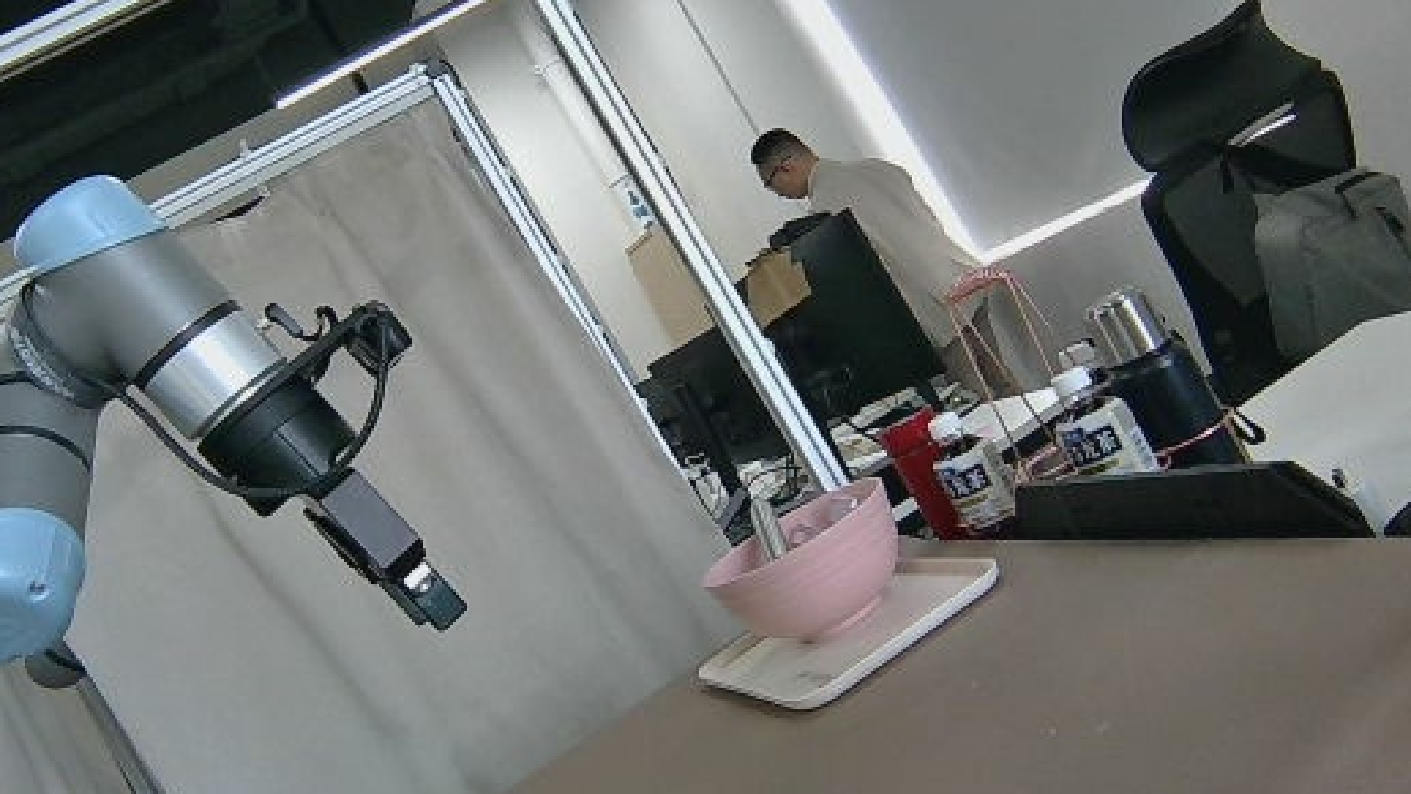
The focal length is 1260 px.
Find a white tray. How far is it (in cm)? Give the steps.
Position in the image: (784, 672)
Edges: (740, 692), (997, 565)
Size in the image = sqrt((997 - 740)^2 + (692 - 565)^2) = 287 px
Actual size: about 24.9 cm
Depth = focal length * actual size / size in the image = 1260 * 24.9 / 287 = 109.3 cm
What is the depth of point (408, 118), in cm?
201.5
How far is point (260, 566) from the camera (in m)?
1.890
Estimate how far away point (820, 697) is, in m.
1.003
